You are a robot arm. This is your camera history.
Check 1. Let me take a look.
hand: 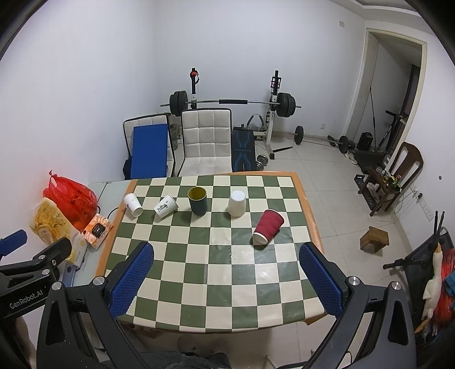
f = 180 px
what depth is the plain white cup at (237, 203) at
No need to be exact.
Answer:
67 centimetres
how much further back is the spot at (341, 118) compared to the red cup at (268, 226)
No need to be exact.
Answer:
178 centimetres
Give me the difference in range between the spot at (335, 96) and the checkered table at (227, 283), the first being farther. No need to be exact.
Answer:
158 centimetres
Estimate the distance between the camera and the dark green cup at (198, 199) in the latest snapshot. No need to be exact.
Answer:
65 centimetres
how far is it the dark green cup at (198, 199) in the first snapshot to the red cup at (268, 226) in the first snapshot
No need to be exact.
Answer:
28 centimetres
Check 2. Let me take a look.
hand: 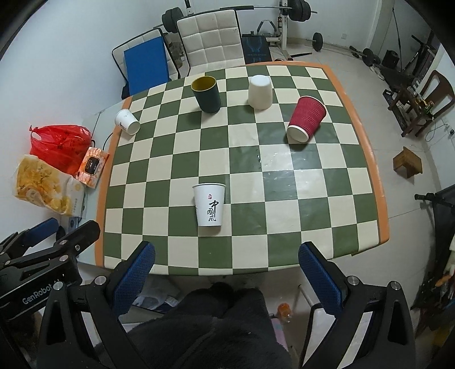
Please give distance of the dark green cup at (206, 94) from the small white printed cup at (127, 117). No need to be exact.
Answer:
30 centimetres
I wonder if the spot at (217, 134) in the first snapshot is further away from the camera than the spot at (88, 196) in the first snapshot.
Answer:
yes
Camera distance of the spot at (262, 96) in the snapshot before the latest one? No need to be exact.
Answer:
219 centimetres
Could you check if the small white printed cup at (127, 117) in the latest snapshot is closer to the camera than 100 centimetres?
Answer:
yes
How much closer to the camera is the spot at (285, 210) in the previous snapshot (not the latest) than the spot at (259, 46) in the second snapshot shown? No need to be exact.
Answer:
64 centimetres
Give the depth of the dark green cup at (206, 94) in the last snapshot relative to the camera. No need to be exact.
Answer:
42 centimetres
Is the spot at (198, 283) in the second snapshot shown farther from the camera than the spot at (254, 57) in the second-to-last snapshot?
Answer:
no
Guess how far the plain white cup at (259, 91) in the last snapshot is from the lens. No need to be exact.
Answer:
42 centimetres
